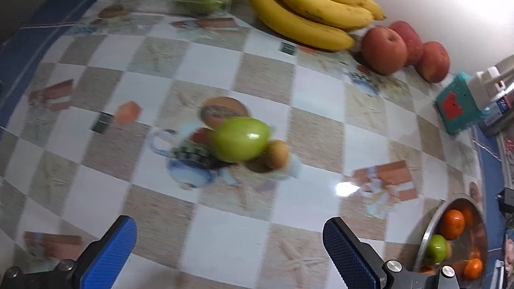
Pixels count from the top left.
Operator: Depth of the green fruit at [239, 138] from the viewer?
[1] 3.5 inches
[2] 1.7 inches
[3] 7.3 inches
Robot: 3
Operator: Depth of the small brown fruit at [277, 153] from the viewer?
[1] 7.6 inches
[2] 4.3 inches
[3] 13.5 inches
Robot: 1
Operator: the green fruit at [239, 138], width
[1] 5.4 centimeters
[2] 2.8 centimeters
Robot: 1
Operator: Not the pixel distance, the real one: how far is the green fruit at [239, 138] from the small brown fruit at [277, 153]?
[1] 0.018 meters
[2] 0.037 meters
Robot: 2
